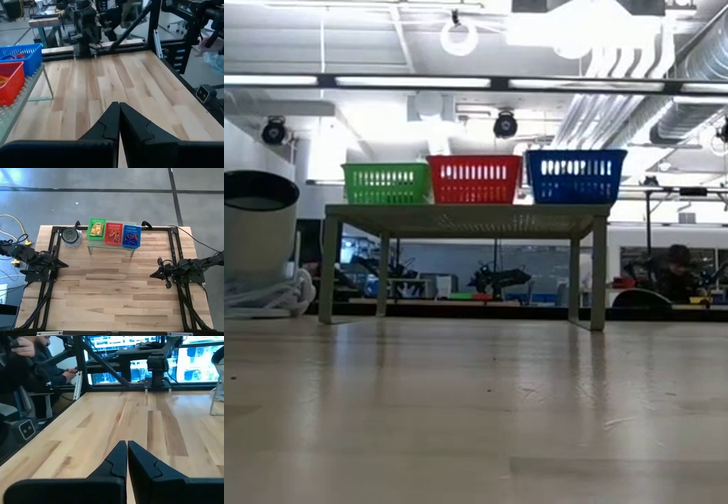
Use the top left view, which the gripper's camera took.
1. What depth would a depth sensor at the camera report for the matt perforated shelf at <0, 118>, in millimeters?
288 mm from the camera.
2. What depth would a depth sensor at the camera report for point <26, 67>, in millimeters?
443 mm from the camera.
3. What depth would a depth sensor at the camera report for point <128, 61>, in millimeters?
696 mm from the camera.
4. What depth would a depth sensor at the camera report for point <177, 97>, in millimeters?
502 mm from the camera.
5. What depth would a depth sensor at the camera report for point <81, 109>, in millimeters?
476 mm from the camera.
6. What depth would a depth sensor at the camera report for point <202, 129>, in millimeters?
407 mm from the camera.
